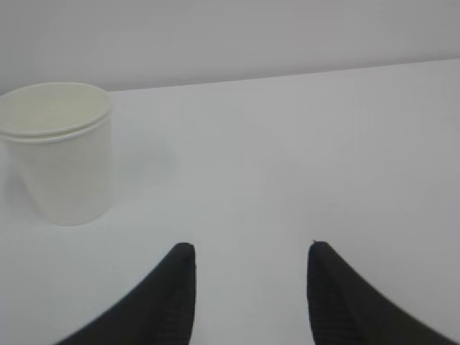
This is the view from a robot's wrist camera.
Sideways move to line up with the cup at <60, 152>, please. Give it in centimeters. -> Left by 11.7 centimeters
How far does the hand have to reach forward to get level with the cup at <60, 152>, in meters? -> 0.121 meters
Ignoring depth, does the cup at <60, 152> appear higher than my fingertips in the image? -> Yes
